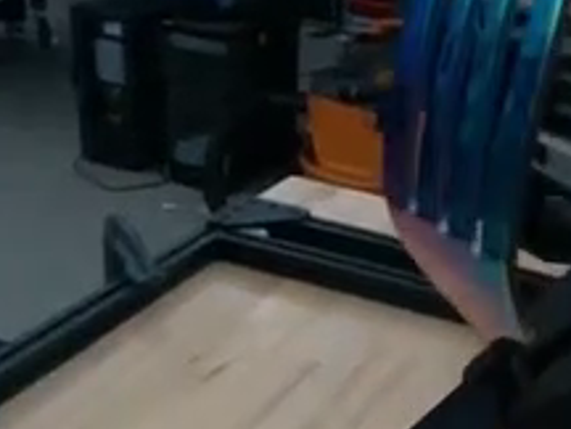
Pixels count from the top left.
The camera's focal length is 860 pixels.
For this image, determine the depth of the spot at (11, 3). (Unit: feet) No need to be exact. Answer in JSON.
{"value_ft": 14}

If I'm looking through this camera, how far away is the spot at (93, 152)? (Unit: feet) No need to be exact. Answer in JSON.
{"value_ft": 10}

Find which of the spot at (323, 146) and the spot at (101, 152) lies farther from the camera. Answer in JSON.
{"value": "spot at (101, 152)"}

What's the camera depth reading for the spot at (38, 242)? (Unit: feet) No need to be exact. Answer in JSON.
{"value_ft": 9}

